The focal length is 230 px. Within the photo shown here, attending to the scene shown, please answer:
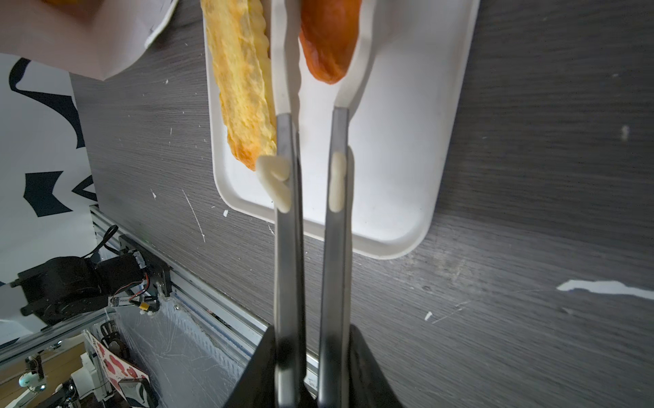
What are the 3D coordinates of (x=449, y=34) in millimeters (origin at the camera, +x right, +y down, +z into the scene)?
(76, -90, 127)

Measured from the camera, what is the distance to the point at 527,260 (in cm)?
13.0

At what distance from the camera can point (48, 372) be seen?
3.100ft

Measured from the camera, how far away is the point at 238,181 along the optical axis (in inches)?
9.93

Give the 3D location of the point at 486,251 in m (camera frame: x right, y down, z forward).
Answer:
(0.107, 0.026, 0.140)

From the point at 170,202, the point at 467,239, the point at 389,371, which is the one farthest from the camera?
the point at 170,202

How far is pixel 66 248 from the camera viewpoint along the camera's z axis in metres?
0.597

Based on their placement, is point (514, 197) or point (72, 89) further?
point (72, 89)

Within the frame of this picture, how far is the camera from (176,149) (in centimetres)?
31.6

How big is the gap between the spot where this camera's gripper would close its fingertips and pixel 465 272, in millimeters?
115

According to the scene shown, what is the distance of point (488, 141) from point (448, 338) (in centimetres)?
12.7

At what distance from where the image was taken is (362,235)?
183 mm

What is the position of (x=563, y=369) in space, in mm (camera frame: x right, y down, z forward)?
(144, 87, 131)

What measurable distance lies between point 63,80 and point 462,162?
2.690 ft

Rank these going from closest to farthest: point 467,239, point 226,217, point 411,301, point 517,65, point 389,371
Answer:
point 517,65 < point 467,239 < point 411,301 < point 389,371 < point 226,217

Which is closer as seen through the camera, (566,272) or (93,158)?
(566,272)

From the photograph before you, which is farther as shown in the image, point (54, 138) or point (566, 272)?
point (54, 138)

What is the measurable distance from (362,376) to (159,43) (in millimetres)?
385

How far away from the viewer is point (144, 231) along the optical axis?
442mm

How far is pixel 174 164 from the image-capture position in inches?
12.90

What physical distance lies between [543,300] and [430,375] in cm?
9.6

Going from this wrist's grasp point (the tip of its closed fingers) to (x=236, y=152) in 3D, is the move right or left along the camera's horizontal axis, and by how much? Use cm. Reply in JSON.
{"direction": "left", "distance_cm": 6.6}

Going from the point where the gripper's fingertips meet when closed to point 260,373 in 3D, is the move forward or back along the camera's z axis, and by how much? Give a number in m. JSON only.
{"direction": "back", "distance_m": 0.033}

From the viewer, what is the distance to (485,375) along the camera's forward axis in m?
0.155

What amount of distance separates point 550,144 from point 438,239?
73mm

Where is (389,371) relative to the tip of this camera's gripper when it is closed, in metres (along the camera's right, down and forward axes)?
(0.067, 0.082, 0.102)

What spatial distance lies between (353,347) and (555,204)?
13.0 centimetres
